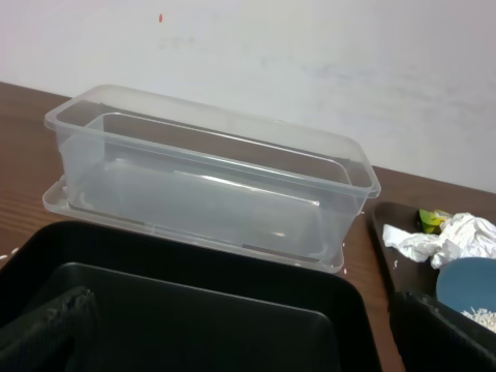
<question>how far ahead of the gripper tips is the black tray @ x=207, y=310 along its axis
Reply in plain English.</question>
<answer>In the gripper's forward direction, the gap from the tips to the black tray @ x=207, y=310 measures 13.6 cm.</answer>
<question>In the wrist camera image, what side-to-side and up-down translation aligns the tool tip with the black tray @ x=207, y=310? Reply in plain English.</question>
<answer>Lining up the fingers on the black tray @ x=207, y=310 means moving them 3.0 cm left and 14.4 cm down.</answer>
